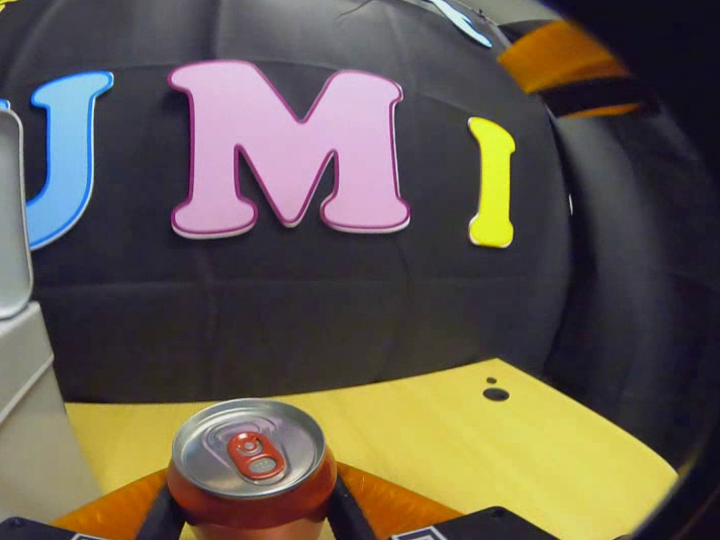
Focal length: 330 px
**Depth of the point at (359, 148) minus depth of the point at (253, 157), in centimeters?**
6.7

**distance from camera to the wooden desktop near (496, 447), in centimeters?**
41.8

**From where this photo was taken, how far away is the point at (227, 96), in centimeters?**
36.3

**Point to an upright red pop can, then give the depth in centimeters.**
(253, 492), 7.1 centimeters

